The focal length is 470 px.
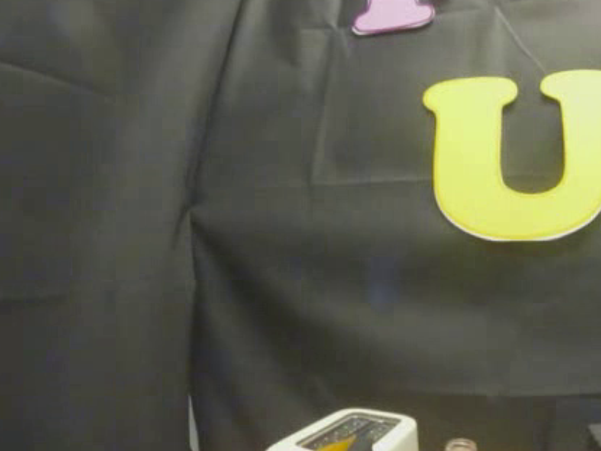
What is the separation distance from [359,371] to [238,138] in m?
0.624

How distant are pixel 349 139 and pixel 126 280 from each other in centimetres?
52.9

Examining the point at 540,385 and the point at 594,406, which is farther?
the point at 540,385

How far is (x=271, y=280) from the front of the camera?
0.935m

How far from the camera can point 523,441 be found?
650 millimetres

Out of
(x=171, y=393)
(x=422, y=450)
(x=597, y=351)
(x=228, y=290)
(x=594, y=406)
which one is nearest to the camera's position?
(x=594, y=406)

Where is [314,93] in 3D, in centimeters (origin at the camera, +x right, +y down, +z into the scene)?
(1.8, -32.3, 98.2)

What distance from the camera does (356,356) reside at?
82.8 cm

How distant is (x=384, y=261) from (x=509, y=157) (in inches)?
12.16

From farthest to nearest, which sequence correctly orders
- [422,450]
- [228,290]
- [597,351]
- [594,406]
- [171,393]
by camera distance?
[228,290]
[171,393]
[422,450]
[597,351]
[594,406]

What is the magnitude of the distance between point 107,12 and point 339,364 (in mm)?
962

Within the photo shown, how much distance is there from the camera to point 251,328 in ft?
3.128

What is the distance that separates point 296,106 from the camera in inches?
39.12

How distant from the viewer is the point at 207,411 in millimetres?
999

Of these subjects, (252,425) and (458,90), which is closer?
(458,90)

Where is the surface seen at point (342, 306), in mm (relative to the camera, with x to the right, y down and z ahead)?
(74, 171, 853)

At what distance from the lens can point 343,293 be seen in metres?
0.854

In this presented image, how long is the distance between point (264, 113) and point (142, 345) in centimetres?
60.5

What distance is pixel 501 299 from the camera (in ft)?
2.311

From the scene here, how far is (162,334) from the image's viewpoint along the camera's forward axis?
0.865 metres

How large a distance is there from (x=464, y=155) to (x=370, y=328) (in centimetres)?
39.3

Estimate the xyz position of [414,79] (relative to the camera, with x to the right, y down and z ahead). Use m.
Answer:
(0.212, -0.334, 0.865)
